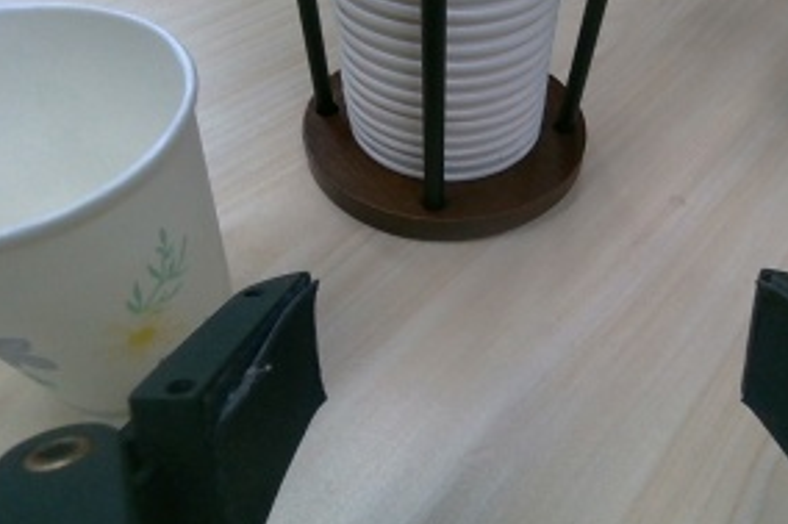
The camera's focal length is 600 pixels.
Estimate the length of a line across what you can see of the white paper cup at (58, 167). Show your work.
Real size ≈ 8.9 cm
Endpoints: (58, 6), (58, 392)
Apparent size = 392 - 6 = 386 px
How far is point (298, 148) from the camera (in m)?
0.231
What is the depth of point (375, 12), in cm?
16.7
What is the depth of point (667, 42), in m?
0.300
